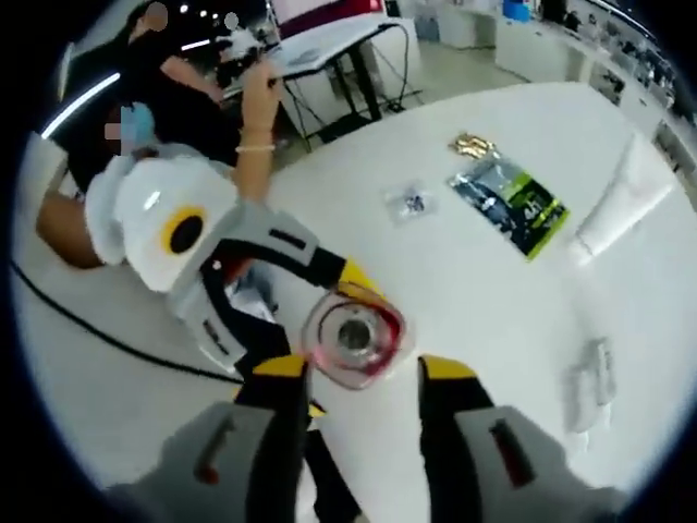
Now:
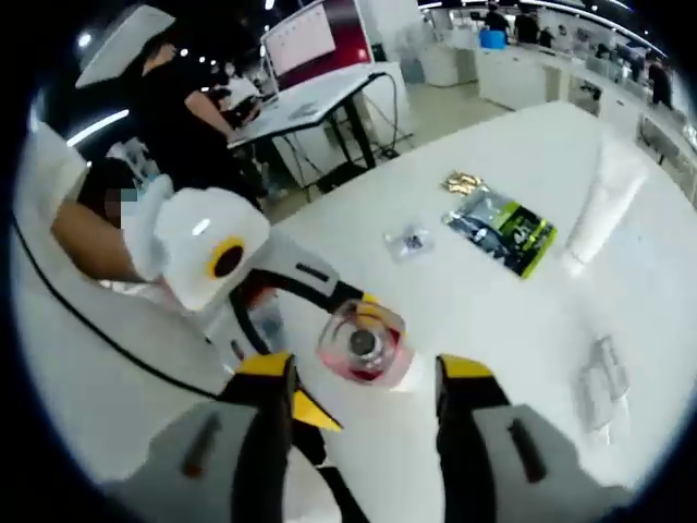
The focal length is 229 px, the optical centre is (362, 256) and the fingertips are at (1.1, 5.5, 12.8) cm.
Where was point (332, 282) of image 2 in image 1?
[310, 249]
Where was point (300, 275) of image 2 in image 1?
[274, 242]
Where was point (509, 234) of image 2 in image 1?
[518, 208]
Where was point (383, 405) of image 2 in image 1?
[371, 388]
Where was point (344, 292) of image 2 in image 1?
[325, 262]
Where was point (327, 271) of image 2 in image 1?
[304, 237]
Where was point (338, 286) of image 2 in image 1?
[316, 253]
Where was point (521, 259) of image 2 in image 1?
[528, 237]
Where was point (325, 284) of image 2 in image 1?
[301, 252]
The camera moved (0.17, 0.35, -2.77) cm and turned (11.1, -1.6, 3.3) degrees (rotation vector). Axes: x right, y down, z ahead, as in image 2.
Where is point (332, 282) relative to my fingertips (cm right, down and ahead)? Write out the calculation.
Same point in image 1: (310, 249)
Lens distortion: too large to triangulate
Depth by eye ≈ 18.0 cm
Right of the camera = (x − centre x) × depth ÷ focal length = (332 − 362) × 18.0 ÷ 229 = -2.4 cm
Down from the camera = (y − centre y) × depth ÷ focal length = (282 − 256) × 18.0 ÷ 229 = 2.0 cm
Offset = (right, down, depth) − fingertips = (-2.4, 2.0, 18.0) − (1.1, 5.5, 12.8) = (-3.5, -3.5, 5.2) cm
Between the fingers? no
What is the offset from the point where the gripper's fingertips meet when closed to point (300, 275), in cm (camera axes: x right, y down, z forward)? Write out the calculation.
Same point in image 1: (274, 242)
Lens distortion: too large to triangulate
Depth by eye ≈ 16.9 cm
Right of the camera ≈ -4.8 cm
Down from the camera ≈ 1.4 cm
Offset = (right, down, depth) − fingertips = (-4.8, 1.4, 16.9) − (1.1, 5.5, 12.8) = (-5.9, -4.1, 4.1) cm
Between the fingers? no
